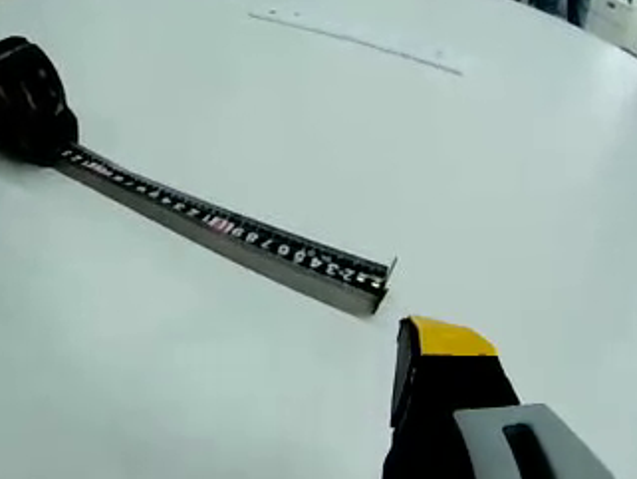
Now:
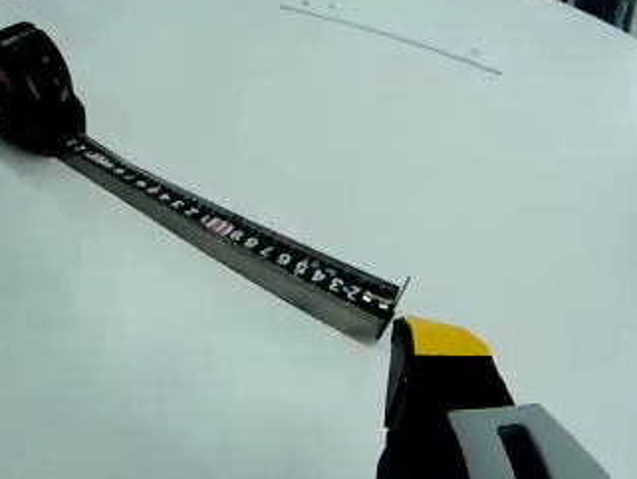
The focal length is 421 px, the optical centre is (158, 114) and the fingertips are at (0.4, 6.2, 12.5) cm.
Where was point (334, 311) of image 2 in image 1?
[331, 292]
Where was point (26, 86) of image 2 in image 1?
[24, 98]
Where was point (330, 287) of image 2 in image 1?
[327, 271]
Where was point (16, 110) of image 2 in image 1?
[12, 122]
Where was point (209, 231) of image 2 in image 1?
[211, 229]
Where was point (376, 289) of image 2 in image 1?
[368, 270]
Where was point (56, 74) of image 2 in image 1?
[52, 87]
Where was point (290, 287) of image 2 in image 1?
[290, 274]
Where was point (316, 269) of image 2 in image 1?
[313, 257]
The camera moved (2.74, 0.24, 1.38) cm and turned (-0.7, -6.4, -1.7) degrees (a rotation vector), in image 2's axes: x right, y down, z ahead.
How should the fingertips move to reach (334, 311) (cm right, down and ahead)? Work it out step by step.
In image 1: (331, 292)
Lens distortion: large, but it mostly cancels out here
Without the rotation = (331, 292) rotated by (0.7, 6.4, 1.7) degrees = (382, 301)
Disparity in x = 382 - 334 = 48 px
Pixels from centre = 382 - 158 = 224 px
Depth = (focal length * move right - pixels from centre * move ahead) / disparity = (421 * 2.74 - 224 * 1.38) / 48 = (1153.54 - 309.12) / 48 = 844.42 / 48 = 17.6 cm
Right of the camera ≈ 8.5 cm
Down from the camera ≈ 9.6 cm
From the fingertips = (right, down, depth) - fingertips = (8.5, 9.6, 17.6) - (0.4, 6.2, 12.5) = (8.1, 3.4, 5.1) cm
Between the fingers? no
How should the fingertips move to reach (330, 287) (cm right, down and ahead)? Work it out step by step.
In image 1: (327, 271)
Lens distortion: large, but it mostly cancels out here
Without the rotation = (327, 271) rotated by (0.7, 6.4, 1.7) degrees = (378, 279)
Disparity in x = 378 - 330 = 48 px
Pixels from centre = 378 - 158 = 220 px
Depth = (focal length * move right - pixels from centre * move ahead) / disparity = (421 * 2.74 - 220 * 1.38) / 48 = (1153.54 - 303.6) / 48 = 849.94 / 48 = 17.7 cm
Right of the camera ≈ 8.1 cm
Down from the camera ≈ 8.2 cm
From the fingertips = (right, down, depth) - fingertips = (8.1, 8.2, 17.7) - (0.4, 6.2, 12.5) = (7.7, 2.0, 5.2) cm
Between the fingers? no
